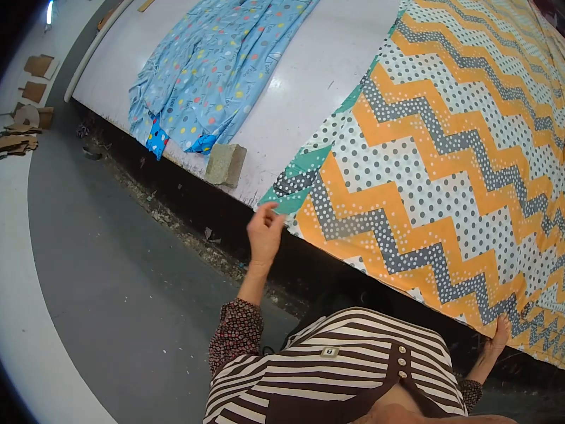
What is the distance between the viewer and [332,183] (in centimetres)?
44.8

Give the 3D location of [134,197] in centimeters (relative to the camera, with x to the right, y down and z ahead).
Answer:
(-139.9, -15.0, 168.7)

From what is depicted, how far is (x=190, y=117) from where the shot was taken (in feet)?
1.99

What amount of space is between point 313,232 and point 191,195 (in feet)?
4.38

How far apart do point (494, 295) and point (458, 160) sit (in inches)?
14.07

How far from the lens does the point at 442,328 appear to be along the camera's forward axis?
3.173ft

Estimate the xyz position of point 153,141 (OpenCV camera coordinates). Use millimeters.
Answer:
(-478, -261, 667)

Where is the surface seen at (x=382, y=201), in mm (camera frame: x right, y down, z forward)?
(206, -24, 416)

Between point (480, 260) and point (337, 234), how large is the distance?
0.36 m

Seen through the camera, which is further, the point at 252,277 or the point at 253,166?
the point at 253,166

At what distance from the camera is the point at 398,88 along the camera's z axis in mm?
395

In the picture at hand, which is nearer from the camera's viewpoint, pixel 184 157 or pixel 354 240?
pixel 354 240

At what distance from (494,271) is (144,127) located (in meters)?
1.23

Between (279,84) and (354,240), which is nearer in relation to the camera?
(354,240)

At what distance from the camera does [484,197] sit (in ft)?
1.08

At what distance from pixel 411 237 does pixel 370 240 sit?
91 mm

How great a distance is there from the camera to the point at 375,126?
0.42m

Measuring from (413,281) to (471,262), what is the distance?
0.16 m

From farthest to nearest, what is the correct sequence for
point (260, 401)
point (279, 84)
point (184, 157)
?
1. point (184, 157)
2. point (279, 84)
3. point (260, 401)

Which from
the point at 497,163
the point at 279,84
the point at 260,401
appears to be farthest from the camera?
the point at 279,84

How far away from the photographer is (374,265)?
0.42 m

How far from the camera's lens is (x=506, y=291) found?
0.974 feet

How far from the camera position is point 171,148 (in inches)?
24.96
